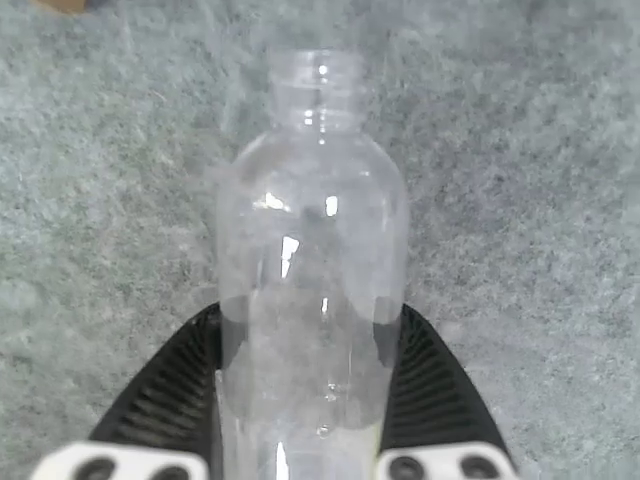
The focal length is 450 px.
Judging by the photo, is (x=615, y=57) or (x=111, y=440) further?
(x=615, y=57)

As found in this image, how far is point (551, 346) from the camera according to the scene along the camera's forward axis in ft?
0.597

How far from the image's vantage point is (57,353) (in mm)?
160

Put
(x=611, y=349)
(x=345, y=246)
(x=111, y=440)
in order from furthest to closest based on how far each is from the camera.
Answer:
(x=611, y=349), (x=345, y=246), (x=111, y=440)

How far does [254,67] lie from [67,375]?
0.414ft

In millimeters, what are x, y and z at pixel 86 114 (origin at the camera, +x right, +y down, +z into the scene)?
(-76, -39, 141)

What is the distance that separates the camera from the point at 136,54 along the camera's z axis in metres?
0.138

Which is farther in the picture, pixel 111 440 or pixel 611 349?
pixel 611 349

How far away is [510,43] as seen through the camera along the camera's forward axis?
0.149 meters

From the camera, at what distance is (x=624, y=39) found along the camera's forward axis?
0.152m

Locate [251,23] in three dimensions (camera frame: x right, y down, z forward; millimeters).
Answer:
(-24, -67, 139)

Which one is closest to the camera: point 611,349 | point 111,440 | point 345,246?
point 111,440

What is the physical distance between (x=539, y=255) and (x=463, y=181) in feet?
0.141

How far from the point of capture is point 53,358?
16.0 cm

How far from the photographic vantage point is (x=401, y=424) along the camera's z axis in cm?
8.8

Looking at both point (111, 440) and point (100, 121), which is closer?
point (111, 440)

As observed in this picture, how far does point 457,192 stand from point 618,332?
0.094 meters

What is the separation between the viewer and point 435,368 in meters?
0.103

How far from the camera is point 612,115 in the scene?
0.158 m

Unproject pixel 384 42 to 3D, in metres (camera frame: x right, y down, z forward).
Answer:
(0.018, -0.063, 0.144)

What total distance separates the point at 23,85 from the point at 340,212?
104 millimetres

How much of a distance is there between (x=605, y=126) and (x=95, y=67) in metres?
0.170

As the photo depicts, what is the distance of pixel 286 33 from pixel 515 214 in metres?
0.101
